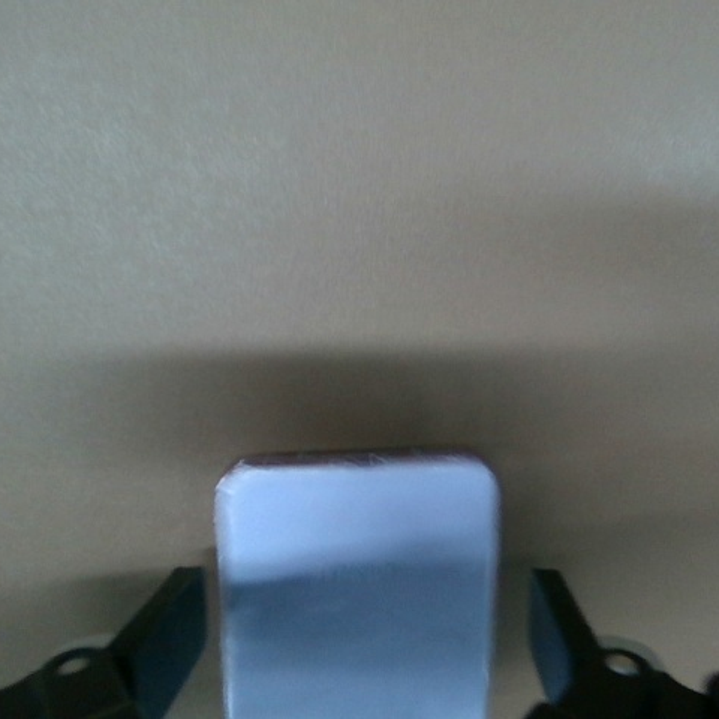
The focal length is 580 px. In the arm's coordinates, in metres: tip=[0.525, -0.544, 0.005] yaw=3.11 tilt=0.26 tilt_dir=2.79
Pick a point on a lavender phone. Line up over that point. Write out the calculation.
Lavender phone: pixel (354, 575)
Spot straight below the gripper: (368, 585)
Offset right in the picture ≈ -0.007 m
Offset up in the picture ≈ 0.017 m
Picture right, in the arm's axes = (cos(yaw), sin(yaw)) = (cos(3.11), sin(3.11)) = (-1.000, 0.032)
Picture up, in the arm's axes = (-sin(yaw), cos(yaw)) = (-0.032, -1.000)
Move = offset right × picture right + offset up × picture up = -0.007 × (-1.000, 0.032) + 0.017 × (-0.032, -1.000) = (0.006, -0.017) m
New position = tip + move = (0.525, -0.544) + (0.006, -0.017) = (0.531, -0.561) m
Distance to move = √(0.006² + (-0.017)²) = 0.018 m
Lined up to begin with (within 0.02 m)? 0.018 < 0.02, so yes
